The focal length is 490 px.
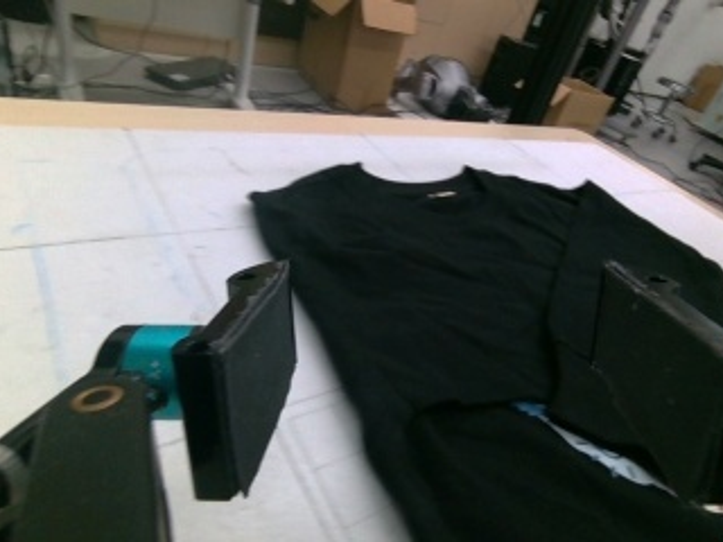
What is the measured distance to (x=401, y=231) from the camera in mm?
323

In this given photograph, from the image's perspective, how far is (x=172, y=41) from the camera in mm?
2283

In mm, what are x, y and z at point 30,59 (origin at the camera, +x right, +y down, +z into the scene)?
(-1168, -750, 1805)

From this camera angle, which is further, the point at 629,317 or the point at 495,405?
the point at 495,405

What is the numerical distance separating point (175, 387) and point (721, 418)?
0.261ft

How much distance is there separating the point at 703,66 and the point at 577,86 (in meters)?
1.98

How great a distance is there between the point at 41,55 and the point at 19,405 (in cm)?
208.7

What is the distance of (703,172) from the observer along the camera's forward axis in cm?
325.4

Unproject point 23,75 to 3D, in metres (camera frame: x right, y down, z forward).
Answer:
(-1.160, -0.675, 1.759)

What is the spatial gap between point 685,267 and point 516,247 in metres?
0.16

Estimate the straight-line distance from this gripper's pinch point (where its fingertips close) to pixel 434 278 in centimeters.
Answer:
18.1

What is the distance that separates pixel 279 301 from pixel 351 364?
129 millimetres

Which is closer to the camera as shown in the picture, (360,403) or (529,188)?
(360,403)

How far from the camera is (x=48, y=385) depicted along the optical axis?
0.19 meters

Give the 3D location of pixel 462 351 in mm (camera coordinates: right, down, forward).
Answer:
(51, 41, 246)

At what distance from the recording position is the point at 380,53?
7.441 ft

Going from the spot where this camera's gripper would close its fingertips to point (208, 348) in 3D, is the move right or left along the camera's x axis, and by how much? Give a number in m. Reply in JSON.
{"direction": "left", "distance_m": 0.040}

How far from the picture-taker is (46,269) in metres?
0.23

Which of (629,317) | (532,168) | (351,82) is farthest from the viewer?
(351,82)

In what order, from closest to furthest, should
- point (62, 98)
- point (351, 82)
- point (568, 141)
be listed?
point (568, 141), point (62, 98), point (351, 82)

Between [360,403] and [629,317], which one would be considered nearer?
[629,317]

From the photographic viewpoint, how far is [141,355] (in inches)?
3.12

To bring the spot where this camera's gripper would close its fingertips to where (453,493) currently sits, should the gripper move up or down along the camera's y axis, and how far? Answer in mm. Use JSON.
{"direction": "down", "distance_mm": 77}

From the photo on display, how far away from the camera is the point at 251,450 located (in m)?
0.08

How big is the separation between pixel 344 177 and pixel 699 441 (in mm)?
306

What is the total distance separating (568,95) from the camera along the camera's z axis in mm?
2465

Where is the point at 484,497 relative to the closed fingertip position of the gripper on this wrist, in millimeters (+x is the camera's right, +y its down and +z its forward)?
(27, 79, 68)
